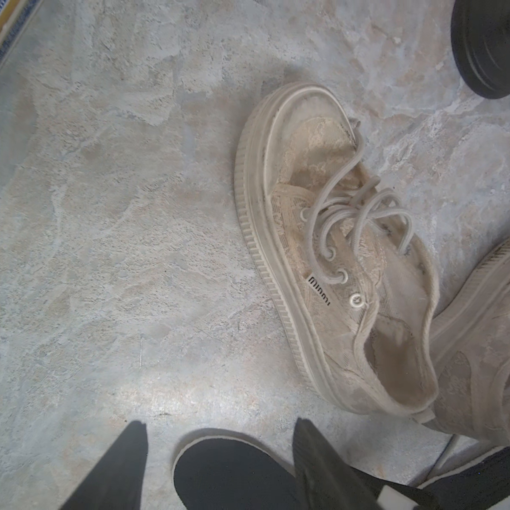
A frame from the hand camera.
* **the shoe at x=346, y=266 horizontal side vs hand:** Right
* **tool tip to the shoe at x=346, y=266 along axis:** 3.6 inches
